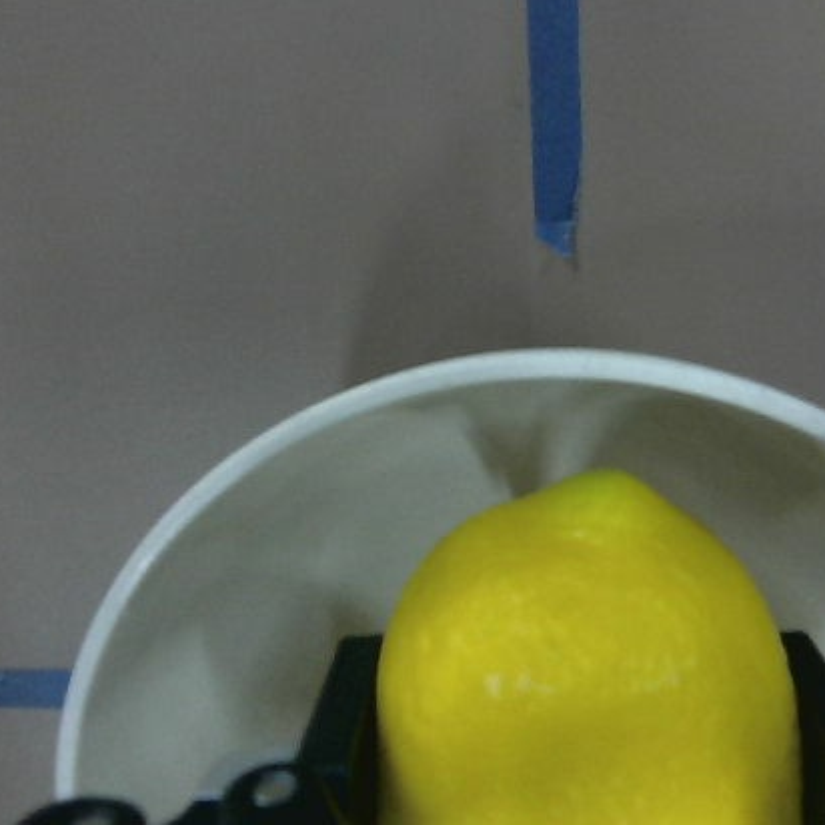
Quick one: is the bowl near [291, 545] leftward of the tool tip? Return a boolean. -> True
